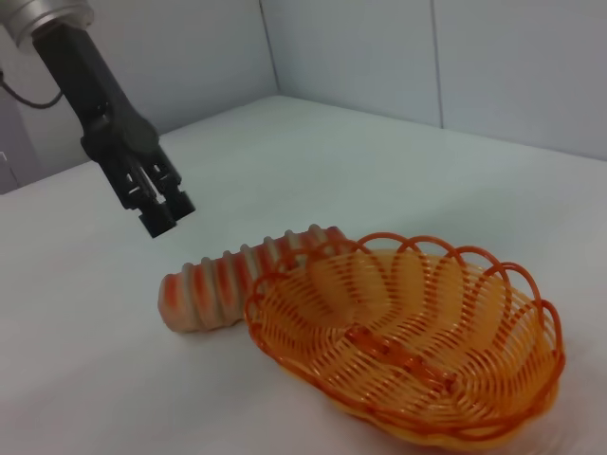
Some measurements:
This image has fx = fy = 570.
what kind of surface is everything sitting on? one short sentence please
it's all on a smooth, plain white surface.

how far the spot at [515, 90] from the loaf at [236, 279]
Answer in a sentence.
They're about 14.3 in apart.

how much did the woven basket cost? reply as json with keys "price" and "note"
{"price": null, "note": "can't tell the price from a photo"}

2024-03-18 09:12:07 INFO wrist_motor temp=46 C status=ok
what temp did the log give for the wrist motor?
46 c

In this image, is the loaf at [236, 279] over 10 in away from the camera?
yes

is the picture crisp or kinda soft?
kinda soft and slightly blurry

